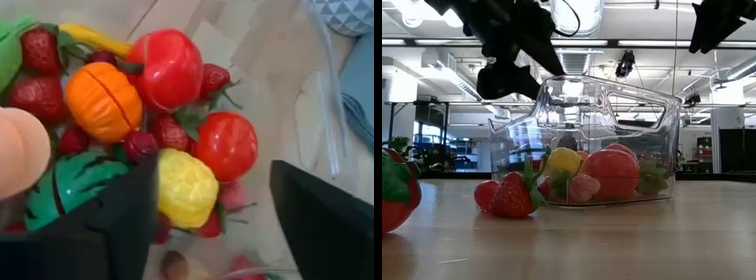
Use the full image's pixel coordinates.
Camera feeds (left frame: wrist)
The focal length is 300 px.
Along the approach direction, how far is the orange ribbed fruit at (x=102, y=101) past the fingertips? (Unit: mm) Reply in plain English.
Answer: To be level with the orange ribbed fruit at (x=102, y=101), the gripper must still advance 68 millimetres.
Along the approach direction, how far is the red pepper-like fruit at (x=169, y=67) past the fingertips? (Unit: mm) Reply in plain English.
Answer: To be level with the red pepper-like fruit at (x=169, y=67), the gripper must still advance 97 millimetres.
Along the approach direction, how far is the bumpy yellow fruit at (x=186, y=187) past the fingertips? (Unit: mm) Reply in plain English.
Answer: To be level with the bumpy yellow fruit at (x=186, y=187), the gripper must still advance 67 millimetres.
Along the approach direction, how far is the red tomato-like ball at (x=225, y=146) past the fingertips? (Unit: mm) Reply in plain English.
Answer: To be level with the red tomato-like ball at (x=225, y=146), the gripper must still advance 98 millimetres.
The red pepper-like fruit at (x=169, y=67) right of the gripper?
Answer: No.
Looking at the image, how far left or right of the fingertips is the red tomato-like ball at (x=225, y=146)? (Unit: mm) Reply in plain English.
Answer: The side-to-side move that centers the gripper on the red tomato-like ball at (x=225, y=146) is 16 millimetres right.
